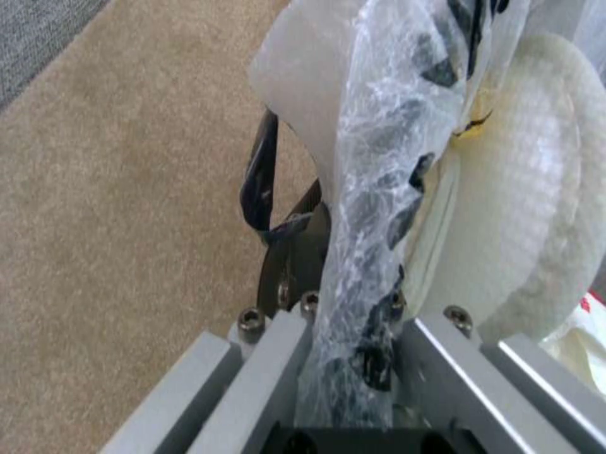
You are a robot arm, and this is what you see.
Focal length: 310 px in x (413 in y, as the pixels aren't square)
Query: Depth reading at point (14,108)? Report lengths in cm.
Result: Approximately 35.3 centimetres
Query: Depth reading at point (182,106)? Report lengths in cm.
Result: Approximately 40.9 centimetres
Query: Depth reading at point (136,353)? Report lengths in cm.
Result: Approximately 30.7 centimetres
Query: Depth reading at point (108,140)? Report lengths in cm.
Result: Approximately 36.8 centimetres
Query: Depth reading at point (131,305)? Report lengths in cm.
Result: Approximately 31.9 centimetres
